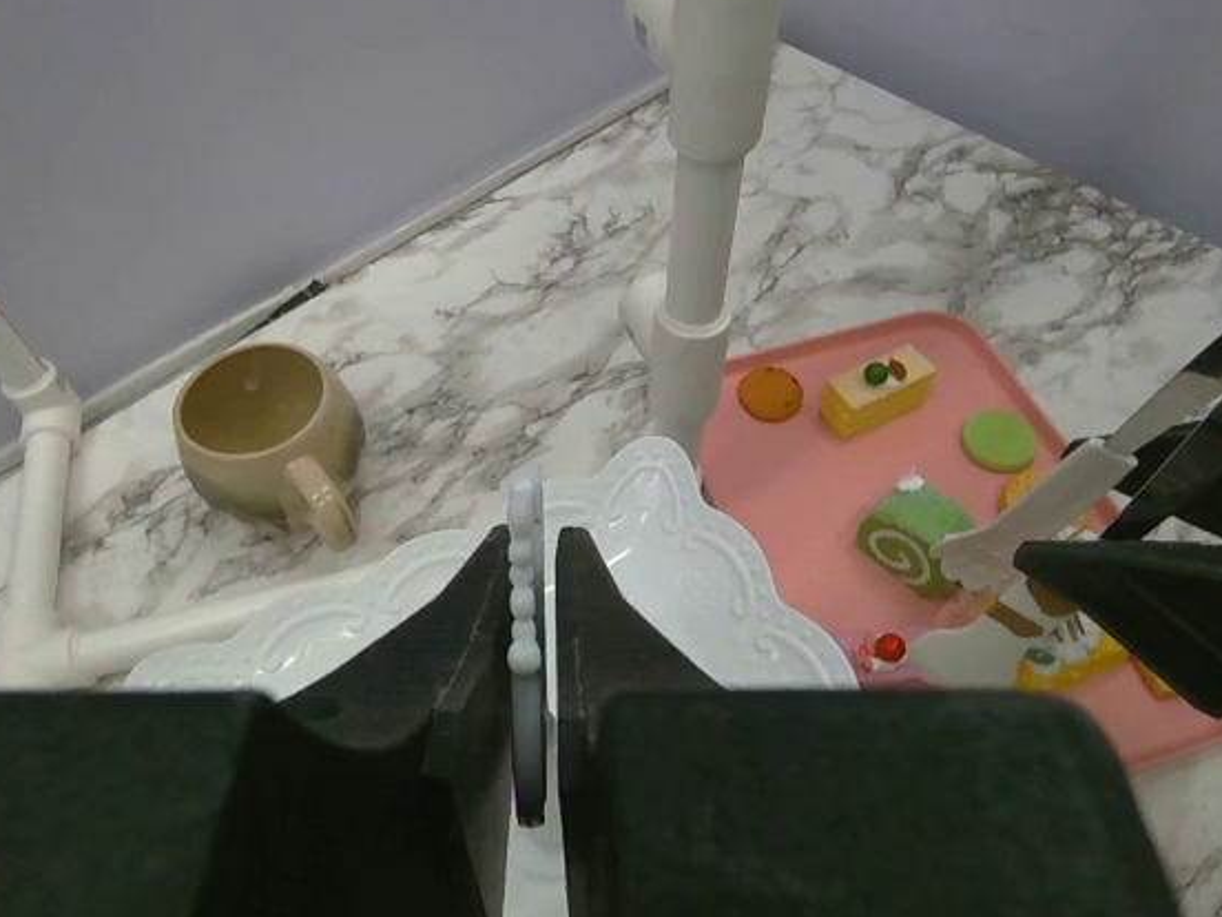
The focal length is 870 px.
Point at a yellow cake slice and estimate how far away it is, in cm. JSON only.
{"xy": [886, 386], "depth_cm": 52.9}
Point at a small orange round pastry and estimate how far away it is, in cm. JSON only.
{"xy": [773, 393], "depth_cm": 56.7}
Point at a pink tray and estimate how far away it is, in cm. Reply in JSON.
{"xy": [798, 481], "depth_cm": 53.2}
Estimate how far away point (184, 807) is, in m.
0.031
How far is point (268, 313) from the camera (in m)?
0.649
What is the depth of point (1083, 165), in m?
0.725
